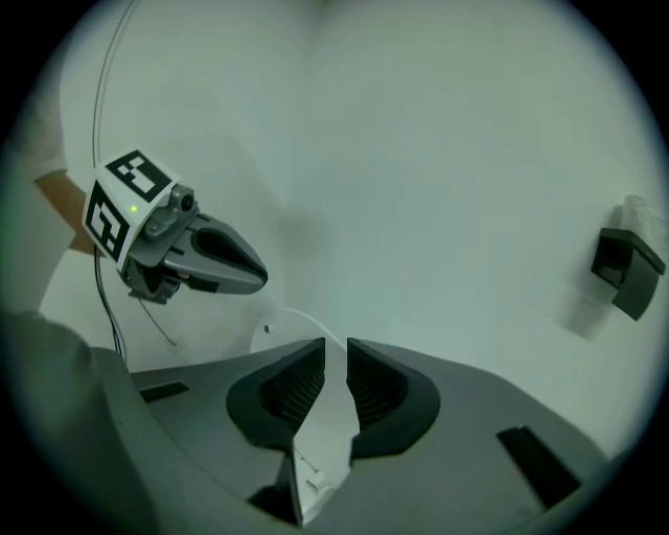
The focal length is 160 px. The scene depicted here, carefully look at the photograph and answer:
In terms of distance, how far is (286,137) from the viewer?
0.559 metres

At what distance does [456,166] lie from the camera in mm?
278

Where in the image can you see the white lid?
(280, 327)

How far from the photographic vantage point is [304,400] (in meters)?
0.079

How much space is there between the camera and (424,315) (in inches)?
15.72

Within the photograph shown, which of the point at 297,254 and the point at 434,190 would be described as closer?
the point at 434,190

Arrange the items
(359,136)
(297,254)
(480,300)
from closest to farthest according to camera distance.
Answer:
(480,300)
(359,136)
(297,254)

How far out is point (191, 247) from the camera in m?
0.117

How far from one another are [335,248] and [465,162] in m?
0.467

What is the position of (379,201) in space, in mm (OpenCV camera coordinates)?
(127, -179, 427)

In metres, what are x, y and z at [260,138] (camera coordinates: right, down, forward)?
(-0.290, -0.486, 0.486)

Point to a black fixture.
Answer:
(626, 271)

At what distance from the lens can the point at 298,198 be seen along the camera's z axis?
0.658 metres

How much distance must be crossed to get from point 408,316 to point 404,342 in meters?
0.100

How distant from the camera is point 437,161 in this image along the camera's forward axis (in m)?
0.302

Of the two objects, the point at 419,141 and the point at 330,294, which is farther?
the point at 330,294

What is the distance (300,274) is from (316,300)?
14.8 cm

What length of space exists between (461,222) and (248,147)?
722 millimetres

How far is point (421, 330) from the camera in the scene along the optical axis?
0.412 metres
